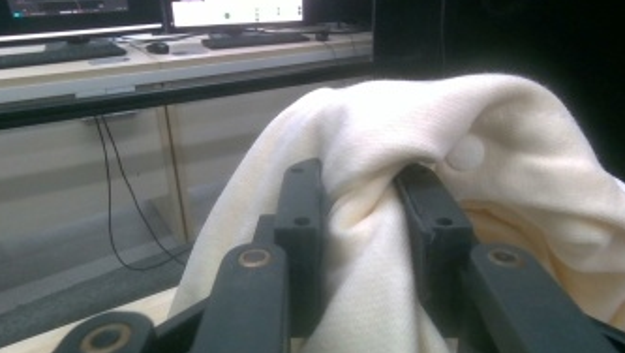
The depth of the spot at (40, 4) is 54 inches.
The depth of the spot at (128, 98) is 38 inches.
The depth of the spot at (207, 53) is 58 inches.
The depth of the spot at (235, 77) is 46 inches.
